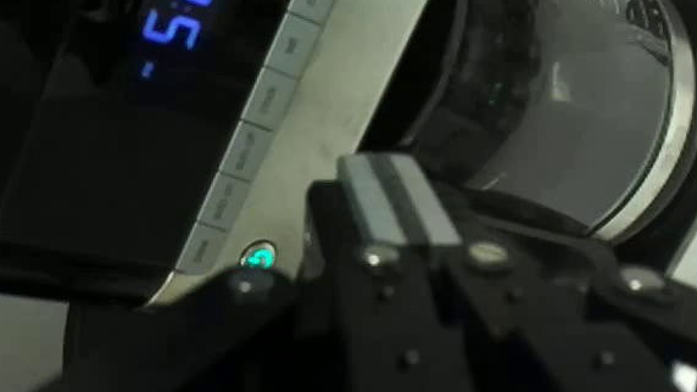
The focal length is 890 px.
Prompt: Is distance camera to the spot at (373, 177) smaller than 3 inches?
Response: Nope.

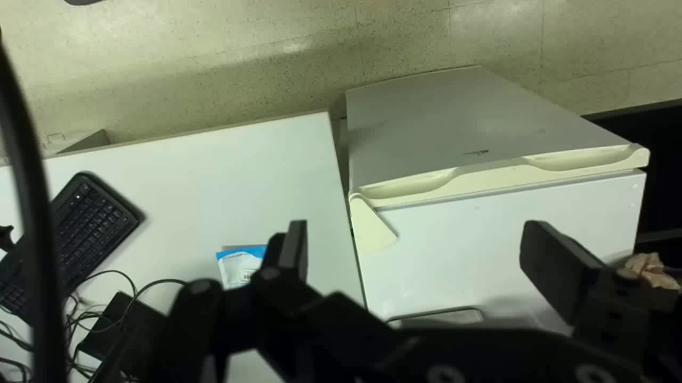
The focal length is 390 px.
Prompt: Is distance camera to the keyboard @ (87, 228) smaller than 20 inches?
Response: Nope.

